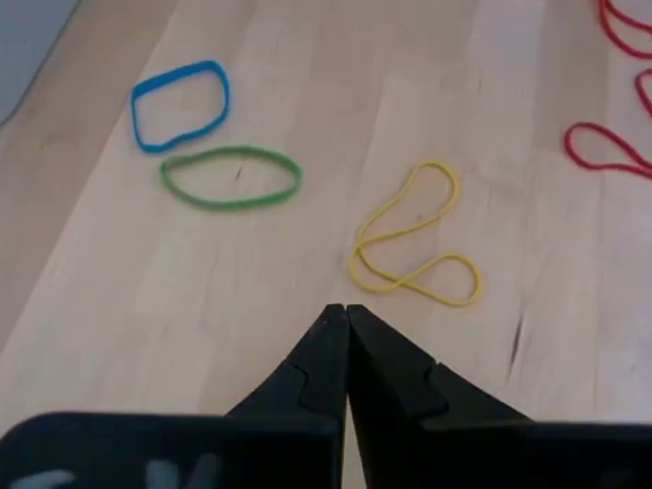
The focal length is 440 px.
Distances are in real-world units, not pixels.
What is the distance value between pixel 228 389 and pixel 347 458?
0.201ft

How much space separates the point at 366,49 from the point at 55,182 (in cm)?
19.9

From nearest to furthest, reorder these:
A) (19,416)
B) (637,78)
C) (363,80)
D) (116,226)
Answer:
1. (19,416)
2. (116,226)
3. (363,80)
4. (637,78)

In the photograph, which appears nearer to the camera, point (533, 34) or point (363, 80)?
point (363, 80)

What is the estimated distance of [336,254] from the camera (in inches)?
9.03

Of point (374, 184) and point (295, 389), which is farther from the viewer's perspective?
point (374, 184)

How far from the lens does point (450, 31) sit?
11.66 inches

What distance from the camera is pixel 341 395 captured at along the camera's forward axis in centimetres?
6.4

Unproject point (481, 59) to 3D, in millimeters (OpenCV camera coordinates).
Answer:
(99, -119, 292)

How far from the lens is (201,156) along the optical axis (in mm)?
236

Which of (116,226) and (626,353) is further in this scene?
(626,353)

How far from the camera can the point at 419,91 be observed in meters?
0.275

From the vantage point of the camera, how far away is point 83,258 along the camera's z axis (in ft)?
0.681

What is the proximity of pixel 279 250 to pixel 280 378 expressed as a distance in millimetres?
160

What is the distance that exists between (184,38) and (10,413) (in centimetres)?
22.2

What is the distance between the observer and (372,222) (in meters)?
0.239

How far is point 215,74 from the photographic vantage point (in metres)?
0.256

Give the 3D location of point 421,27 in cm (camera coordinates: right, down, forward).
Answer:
(6.2, -14.2, 29.3)

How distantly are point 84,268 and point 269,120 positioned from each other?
127 millimetres

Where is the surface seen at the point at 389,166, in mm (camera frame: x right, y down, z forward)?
(35, -44, 253)

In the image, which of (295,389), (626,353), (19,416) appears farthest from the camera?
(626,353)

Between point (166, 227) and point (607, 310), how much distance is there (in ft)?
0.776

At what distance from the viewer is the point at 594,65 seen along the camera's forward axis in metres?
0.305
